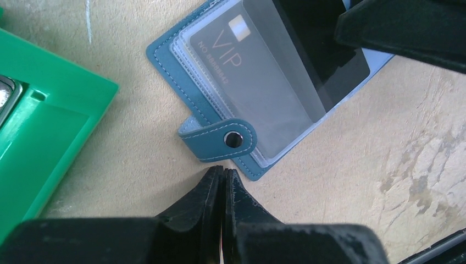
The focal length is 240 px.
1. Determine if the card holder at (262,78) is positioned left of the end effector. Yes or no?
No.
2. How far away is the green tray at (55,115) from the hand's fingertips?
About 9.2 centimetres.
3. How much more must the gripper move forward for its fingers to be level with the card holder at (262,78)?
About 3.4 centimetres.
